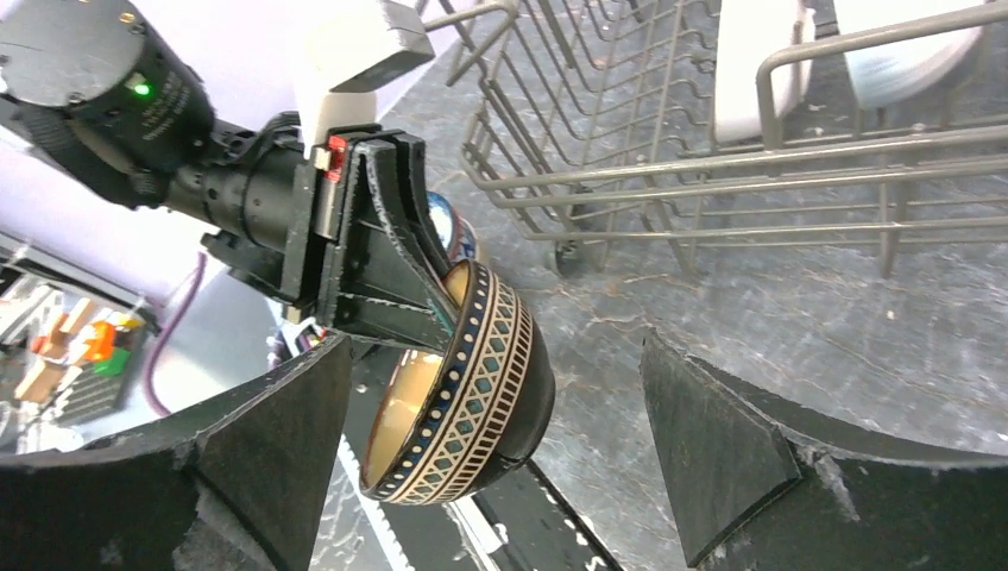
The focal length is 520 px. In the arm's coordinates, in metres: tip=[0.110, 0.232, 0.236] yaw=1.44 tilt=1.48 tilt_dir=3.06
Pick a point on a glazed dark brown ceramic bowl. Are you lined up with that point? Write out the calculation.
Glazed dark brown ceramic bowl: at (467, 405)
Spot straight below the gripper: (673, 490)
Offset right in the image ≈ -0.028 m
Offset up in the image ≈ -0.004 m
Image right, in the arm's axes = (cos(yaw), sin(yaw)) = (cos(1.44), sin(1.44)) = (0.130, 0.991)
Image up, in the arm's axes = (-sin(yaw), cos(yaw)) = (-0.991, 0.130)
Move = offset right · image right + offset up · image up = -0.028 · (0.130, 0.991) + (-0.004) · (-0.991, 0.130) = (0.000, -0.028) m
Target = tip + move = (0.110, 0.232) + (0.000, -0.028) = (0.110, 0.204) m
Distance to move = √(0.000² + (-0.028)²) = 0.028 m
Lined up (within 0.02 m)? 0.028 ≥ 0.02, so no
